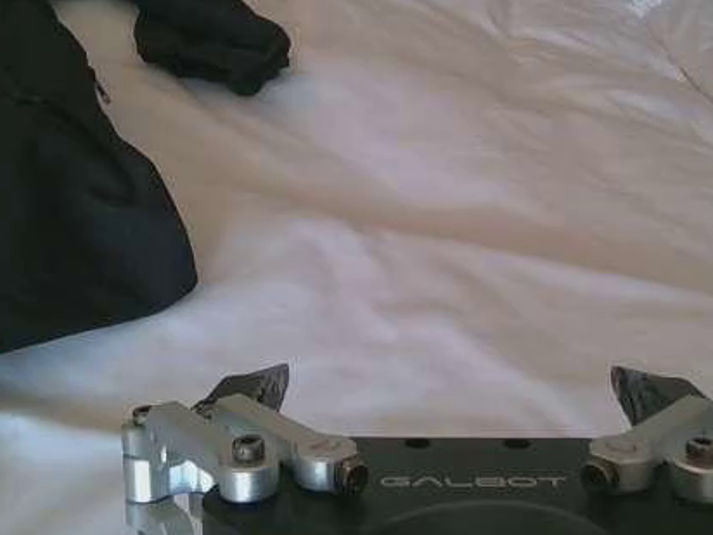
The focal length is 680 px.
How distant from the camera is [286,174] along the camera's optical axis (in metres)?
0.476

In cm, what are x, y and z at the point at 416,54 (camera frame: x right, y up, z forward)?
(6.4, 22.9, 71.4)

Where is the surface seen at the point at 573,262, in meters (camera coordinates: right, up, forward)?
(0.145, 0.004, 0.443)

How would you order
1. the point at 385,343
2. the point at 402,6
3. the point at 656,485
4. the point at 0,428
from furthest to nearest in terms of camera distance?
the point at 402,6 > the point at 385,343 > the point at 0,428 > the point at 656,485

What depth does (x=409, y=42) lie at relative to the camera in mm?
745

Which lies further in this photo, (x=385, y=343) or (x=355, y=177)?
(x=355, y=177)

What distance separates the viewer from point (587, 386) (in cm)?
35.1

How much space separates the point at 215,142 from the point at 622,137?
15.17 inches

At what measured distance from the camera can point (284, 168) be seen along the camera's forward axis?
1.583ft

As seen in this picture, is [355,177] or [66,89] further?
[355,177]

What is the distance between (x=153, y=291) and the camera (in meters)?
0.340

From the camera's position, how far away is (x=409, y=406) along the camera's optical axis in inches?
12.73

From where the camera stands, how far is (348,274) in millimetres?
394

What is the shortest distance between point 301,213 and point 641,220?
0.873 ft

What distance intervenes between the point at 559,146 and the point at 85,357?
0.432 m

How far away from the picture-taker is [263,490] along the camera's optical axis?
126 millimetres

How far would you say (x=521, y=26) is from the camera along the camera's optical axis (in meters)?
0.982

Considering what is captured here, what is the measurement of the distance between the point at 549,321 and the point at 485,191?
0.480 ft

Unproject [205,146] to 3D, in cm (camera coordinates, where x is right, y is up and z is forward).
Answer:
(-10.5, 8.6, 48.2)

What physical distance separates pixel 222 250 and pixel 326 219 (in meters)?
0.073

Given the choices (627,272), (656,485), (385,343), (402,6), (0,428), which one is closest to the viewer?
(656,485)

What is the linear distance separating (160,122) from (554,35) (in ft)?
2.232

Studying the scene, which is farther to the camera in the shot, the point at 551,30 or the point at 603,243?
the point at 551,30
